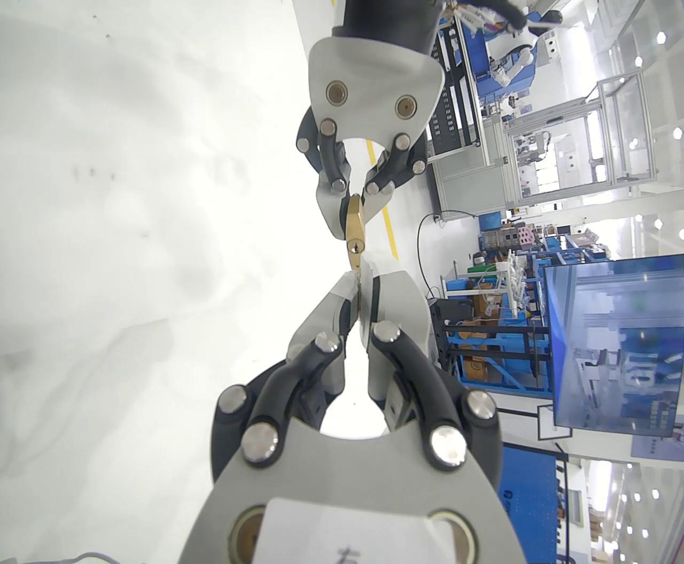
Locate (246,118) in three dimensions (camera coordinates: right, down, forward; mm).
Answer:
(-152, -229, 378)

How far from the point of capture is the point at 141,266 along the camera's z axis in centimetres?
26.3

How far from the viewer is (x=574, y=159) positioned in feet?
7.584

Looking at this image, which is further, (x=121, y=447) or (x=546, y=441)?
(x=546, y=441)

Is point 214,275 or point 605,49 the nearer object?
point 214,275

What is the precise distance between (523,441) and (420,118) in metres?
3.695

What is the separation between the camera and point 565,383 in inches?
67.84

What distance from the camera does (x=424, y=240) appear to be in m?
2.851

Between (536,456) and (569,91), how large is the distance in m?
5.915

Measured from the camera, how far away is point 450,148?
2.343m

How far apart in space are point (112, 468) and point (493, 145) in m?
3.211

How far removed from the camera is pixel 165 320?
0.278 meters

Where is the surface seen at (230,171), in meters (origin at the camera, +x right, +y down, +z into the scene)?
(-0.163, -0.137, 0.354)

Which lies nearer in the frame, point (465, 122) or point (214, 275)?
point (214, 275)

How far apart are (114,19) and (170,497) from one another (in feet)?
1.813

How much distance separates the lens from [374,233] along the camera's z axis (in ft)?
6.616

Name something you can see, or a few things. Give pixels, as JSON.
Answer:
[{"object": "thin key", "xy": [358, 278]}]

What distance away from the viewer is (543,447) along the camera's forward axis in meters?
2.460
